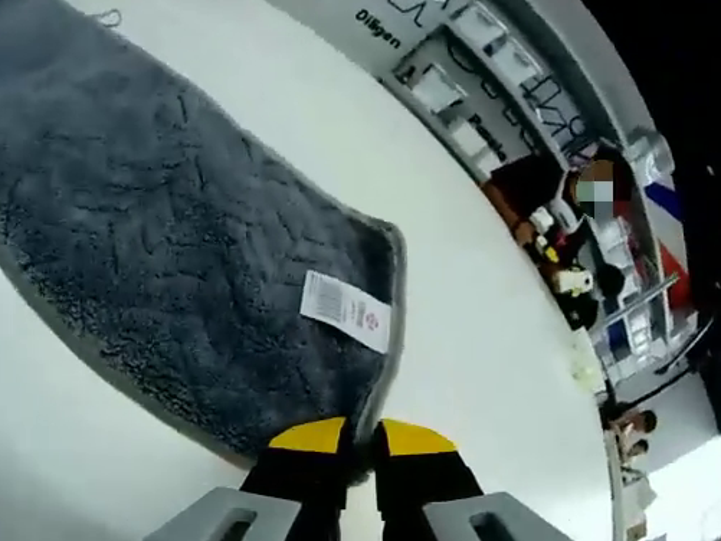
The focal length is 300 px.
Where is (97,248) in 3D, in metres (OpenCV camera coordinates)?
(-0.099, -0.010, 0.083)

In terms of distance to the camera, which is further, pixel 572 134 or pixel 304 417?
pixel 572 134

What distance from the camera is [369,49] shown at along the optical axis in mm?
2032

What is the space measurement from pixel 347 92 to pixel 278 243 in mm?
428

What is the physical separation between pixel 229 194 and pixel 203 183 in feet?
0.047

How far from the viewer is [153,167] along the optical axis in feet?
0.365

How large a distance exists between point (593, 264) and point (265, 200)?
3.661 m

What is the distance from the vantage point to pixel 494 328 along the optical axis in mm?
330

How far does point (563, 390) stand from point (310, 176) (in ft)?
2.019

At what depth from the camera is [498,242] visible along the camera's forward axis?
0.636 meters

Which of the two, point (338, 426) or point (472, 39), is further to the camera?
point (472, 39)

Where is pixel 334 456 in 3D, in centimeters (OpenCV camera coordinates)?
(-0.7, 5.3, 7.5)

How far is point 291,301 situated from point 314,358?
0.027 m

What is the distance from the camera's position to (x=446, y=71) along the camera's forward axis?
2028 millimetres

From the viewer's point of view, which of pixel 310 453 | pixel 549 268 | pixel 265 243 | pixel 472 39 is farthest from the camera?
pixel 472 39

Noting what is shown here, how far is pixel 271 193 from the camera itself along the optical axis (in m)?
0.155

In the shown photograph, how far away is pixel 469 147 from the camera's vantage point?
1.919 m

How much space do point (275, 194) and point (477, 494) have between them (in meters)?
0.160

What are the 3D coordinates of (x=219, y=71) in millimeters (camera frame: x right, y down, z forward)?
(-130, -189, 218)

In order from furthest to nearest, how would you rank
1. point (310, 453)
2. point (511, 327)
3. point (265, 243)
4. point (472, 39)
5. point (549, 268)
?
point (472, 39) → point (549, 268) → point (511, 327) → point (265, 243) → point (310, 453)

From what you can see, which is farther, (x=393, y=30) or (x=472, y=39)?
(x=393, y=30)

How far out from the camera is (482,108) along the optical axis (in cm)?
215.7

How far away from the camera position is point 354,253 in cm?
17.3
